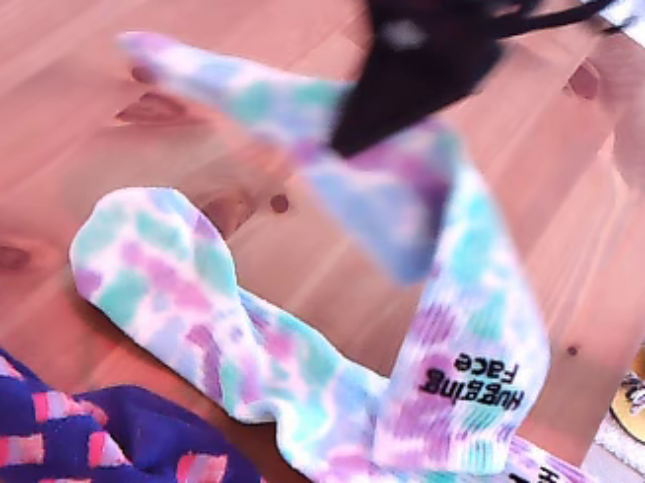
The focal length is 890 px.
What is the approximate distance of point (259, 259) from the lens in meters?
0.483

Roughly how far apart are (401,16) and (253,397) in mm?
182

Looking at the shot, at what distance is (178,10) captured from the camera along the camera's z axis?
57.4 centimetres

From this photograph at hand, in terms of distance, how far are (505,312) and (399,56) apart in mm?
116

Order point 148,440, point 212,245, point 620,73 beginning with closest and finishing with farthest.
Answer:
1. point 148,440
2. point 212,245
3. point 620,73

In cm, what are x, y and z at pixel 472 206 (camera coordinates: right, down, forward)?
(6.2, -1.5, 37.0)

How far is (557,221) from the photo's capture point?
1.874ft

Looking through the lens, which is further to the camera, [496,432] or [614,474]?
[614,474]

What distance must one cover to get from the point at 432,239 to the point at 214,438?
0.438ft

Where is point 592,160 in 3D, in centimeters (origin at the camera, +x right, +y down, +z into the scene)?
(18.6, -5.5, 61.7)

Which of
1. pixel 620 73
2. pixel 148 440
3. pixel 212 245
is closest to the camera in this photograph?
pixel 148 440

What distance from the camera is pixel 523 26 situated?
13.69 inches

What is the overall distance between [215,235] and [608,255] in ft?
0.873

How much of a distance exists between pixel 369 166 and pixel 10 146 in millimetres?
202

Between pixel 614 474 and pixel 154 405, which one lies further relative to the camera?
pixel 614 474

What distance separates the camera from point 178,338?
0.421 meters

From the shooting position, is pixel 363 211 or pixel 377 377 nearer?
pixel 363 211

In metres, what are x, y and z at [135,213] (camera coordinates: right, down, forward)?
(-0.087, -0.012, 0.424)

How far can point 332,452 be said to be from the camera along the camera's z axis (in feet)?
1.359

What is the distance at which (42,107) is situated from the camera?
0.499 m

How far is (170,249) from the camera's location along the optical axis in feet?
1.394

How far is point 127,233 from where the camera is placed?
42.1 cm

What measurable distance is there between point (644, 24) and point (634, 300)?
1.745 meters
